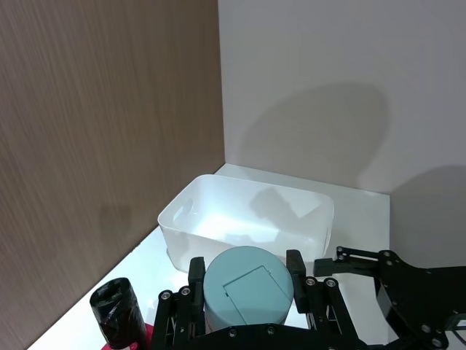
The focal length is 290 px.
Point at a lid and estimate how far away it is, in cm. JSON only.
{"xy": [247, 287], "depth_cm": 16.5}
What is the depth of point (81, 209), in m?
0.483
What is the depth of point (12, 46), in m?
0.348
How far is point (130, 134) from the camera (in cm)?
55.3
